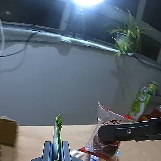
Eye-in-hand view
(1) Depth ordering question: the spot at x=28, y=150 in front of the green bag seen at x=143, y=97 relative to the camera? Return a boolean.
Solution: true
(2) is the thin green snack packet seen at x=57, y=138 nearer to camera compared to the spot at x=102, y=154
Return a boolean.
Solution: true
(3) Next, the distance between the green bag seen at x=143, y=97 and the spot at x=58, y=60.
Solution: approximately 65.1 centimetres
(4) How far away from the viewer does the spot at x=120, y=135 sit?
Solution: approximately 14.6 centimetres
